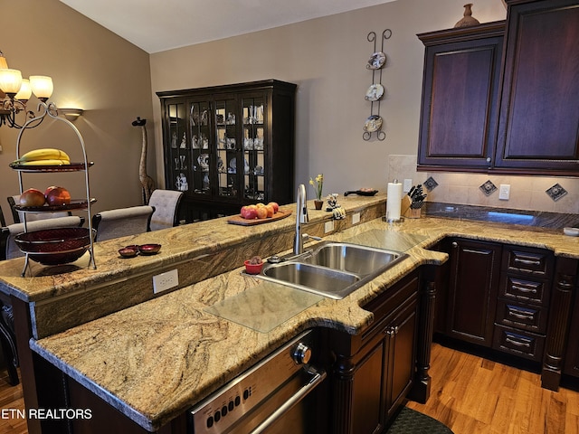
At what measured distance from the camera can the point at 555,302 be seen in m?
2.36

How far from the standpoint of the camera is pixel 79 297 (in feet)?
4.19

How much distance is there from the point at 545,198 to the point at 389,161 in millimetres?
1273

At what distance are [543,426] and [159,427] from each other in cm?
219

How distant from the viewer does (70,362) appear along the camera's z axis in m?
1.07

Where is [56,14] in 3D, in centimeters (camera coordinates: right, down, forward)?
(-269, -234, 441)

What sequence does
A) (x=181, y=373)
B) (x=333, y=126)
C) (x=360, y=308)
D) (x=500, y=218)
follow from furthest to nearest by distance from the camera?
1. (x=333, y=126)
2. (x=500, y=218)
3. (x=360, y=308)
4. (x=181, y=373)

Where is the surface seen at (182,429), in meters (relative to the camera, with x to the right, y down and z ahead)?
(-0.27, 0.53, 0.95)

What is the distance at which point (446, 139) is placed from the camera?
2.90 metres

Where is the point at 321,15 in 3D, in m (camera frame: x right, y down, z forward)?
(0.32, -1.99, 3.78)

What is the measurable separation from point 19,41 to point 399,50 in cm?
400

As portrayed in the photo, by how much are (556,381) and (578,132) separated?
1564 millimetres

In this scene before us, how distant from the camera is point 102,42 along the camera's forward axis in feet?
16.0

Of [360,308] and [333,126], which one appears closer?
[360,308]

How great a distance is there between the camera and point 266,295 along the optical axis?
1569 millimetres

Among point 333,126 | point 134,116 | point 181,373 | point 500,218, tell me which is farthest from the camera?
point 134,116

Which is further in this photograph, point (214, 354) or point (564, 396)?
point (564, 396)

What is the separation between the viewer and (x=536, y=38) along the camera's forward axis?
2455 millimetres

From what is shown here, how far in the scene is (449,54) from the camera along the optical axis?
9.14 feet

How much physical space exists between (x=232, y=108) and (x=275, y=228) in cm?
248

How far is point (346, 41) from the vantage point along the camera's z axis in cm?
368

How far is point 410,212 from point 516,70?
1.29 metres

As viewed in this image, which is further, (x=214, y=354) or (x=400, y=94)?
(x=400, y=94)
